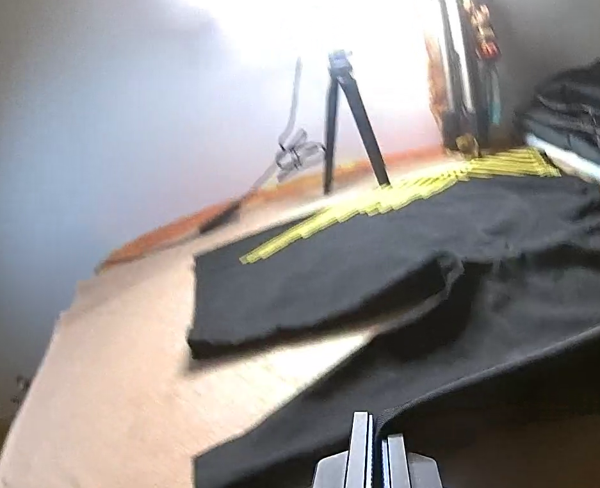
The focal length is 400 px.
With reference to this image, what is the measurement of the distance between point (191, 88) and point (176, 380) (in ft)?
1.49

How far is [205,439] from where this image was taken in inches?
8.98

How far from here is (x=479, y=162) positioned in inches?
18.43

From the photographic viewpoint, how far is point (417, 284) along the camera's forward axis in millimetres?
274

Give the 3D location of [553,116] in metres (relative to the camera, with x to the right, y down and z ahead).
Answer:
(0.350, -0.206, 0.463)

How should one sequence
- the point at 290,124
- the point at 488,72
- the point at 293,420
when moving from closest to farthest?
1. the point at 293,420
2. the point at 488,72
3. the point at 290,124

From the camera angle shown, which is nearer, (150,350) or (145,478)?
(145,478)

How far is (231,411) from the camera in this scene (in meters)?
0.24

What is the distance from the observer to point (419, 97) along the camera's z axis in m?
0.56

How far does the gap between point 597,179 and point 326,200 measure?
0.35 m

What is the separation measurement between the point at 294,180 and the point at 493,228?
0.36m

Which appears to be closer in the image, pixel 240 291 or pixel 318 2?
pixel 240 291

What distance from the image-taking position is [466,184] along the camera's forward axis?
17.18 inches

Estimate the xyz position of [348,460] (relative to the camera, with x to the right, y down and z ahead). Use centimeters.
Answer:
(1.1, 5.5, 8.9)

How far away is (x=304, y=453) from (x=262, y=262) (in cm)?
25.3

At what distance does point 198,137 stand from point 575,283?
1.823 feet

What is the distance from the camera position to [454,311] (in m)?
0.24

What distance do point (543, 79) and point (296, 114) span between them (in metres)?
0.41

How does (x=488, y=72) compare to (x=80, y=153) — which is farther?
(x=80, y=153)

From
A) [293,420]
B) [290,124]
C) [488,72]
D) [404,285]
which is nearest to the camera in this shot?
[293,420]

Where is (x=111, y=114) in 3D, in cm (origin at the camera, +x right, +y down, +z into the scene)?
(-31.9, -22.5, 57.9)

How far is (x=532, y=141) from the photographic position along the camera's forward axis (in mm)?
506

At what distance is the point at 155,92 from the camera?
56.9cm
